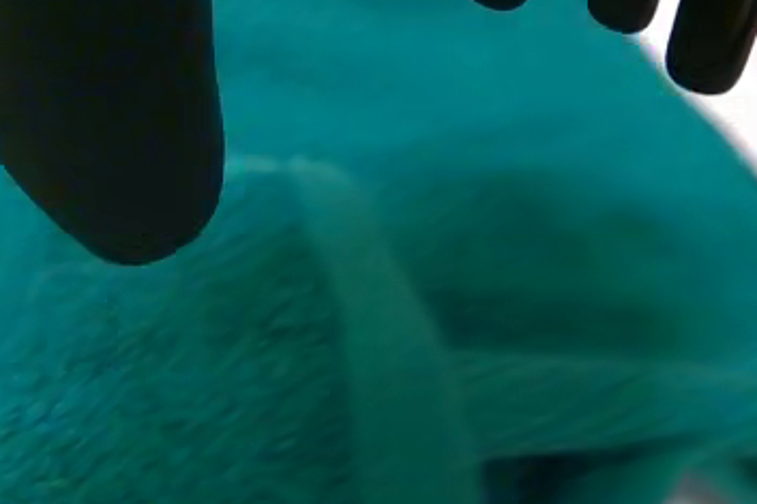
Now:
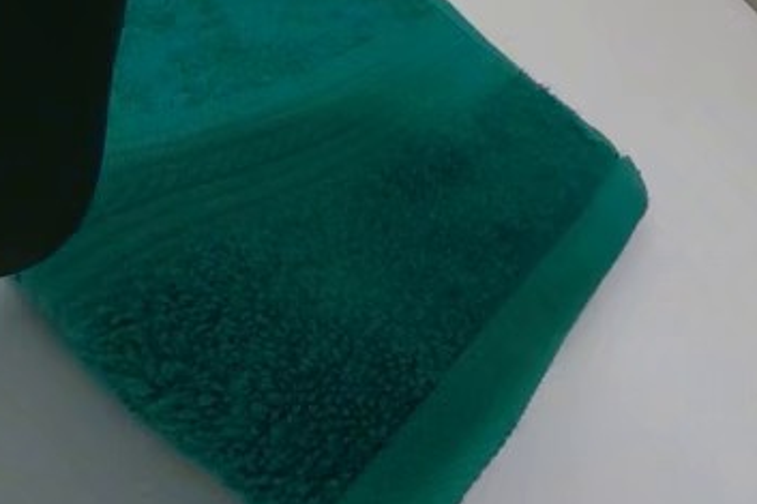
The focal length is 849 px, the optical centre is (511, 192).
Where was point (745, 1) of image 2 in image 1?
out of view
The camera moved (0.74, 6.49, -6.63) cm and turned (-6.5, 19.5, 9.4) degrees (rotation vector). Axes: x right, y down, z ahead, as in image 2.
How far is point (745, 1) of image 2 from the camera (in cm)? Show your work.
Match in image 1: out of view, so can't triangulate
Estimated depth ~ 63.2 cm
